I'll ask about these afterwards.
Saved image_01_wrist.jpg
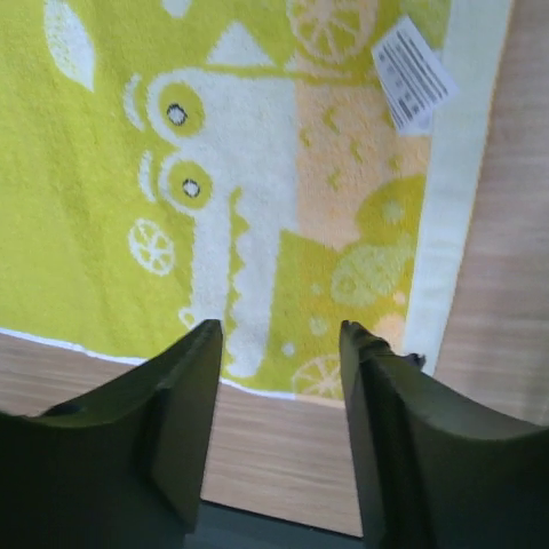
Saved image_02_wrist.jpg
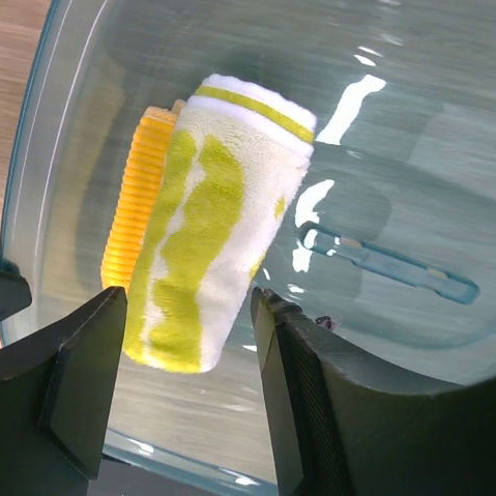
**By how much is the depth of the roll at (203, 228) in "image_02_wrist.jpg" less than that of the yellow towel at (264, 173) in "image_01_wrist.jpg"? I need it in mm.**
43 mm

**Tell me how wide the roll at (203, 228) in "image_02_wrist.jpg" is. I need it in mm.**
51 mm

